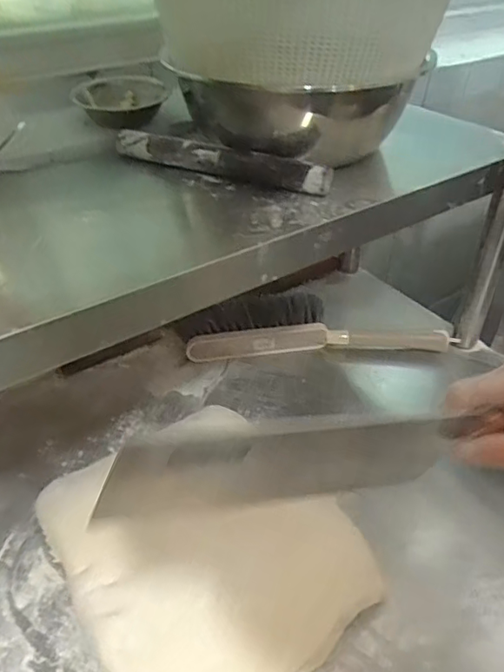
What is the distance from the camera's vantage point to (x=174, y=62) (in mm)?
550

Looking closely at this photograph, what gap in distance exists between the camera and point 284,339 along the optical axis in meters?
0.770

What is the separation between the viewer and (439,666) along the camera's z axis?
46.2 centimetres

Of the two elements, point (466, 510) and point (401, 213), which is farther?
point (466, 510)

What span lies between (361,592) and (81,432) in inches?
14.54

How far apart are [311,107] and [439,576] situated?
47.8 centimetres

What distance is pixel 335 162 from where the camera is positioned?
55.9 centimetres

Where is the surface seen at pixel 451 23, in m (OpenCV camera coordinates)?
(0.383, -0.602, 1.036)

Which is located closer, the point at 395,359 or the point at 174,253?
the point at 174,253

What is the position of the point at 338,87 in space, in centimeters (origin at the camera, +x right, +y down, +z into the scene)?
(7.8, -22.5, 48.6)

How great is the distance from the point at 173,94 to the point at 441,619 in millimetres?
638

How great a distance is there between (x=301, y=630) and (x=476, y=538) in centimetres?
22.0

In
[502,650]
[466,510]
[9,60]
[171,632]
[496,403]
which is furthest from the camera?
[9,60]

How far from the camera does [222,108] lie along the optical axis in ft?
1.778

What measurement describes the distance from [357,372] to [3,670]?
527 millimetres

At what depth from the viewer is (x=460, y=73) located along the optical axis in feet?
3.102

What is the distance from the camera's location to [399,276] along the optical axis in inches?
43.96

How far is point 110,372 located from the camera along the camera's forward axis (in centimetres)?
74.1

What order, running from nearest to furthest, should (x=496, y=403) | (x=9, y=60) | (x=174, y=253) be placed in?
(x=496, y=403) → (x=174, y=253) → (x=9, y=60)

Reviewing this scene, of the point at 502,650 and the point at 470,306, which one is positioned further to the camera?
the point at 470,306

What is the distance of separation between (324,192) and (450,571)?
1.289 feet

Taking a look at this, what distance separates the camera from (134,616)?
0.435 metres

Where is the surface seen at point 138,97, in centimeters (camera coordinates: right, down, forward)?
(-14.1, -29.7, 67.1)
